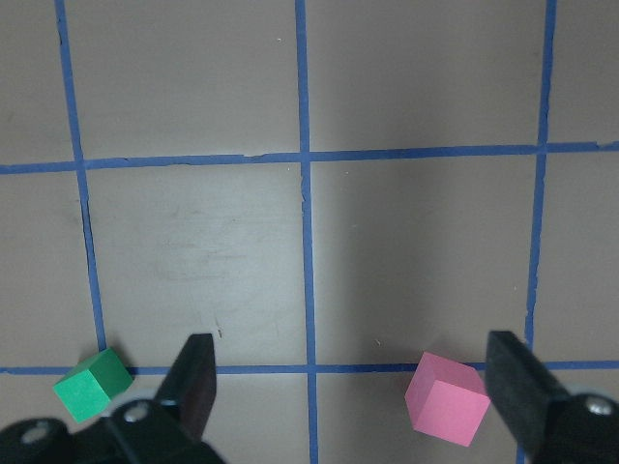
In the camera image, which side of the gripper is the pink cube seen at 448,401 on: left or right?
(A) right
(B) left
A

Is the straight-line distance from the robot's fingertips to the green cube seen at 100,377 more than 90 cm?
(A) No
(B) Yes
A

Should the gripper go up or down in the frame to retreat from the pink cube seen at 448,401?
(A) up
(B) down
A

